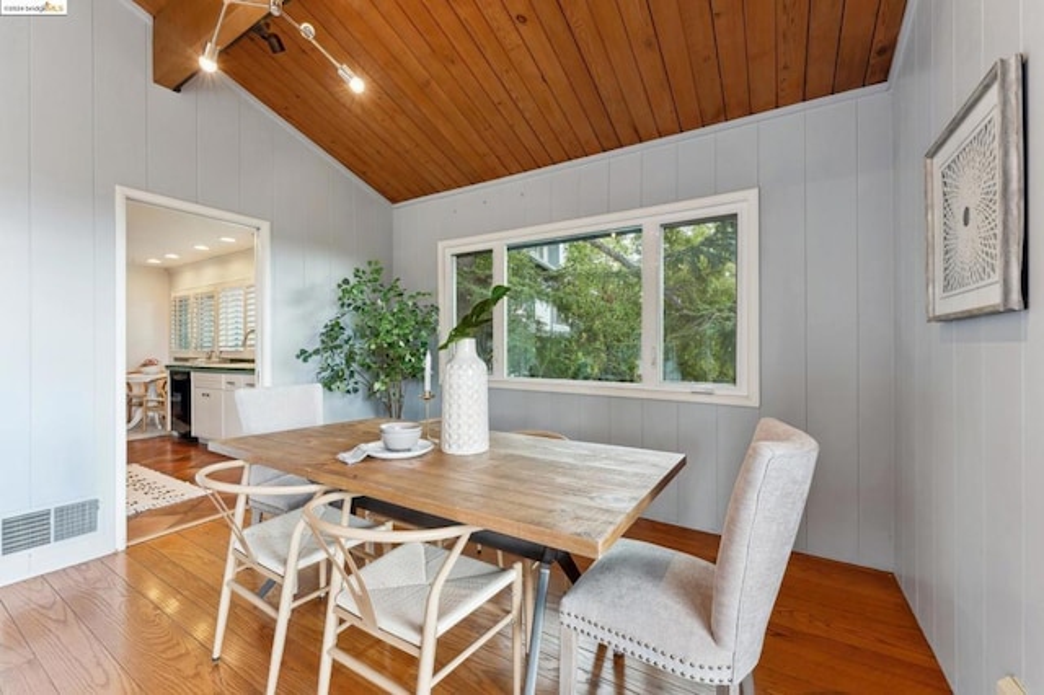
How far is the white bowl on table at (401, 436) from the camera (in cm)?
170.6
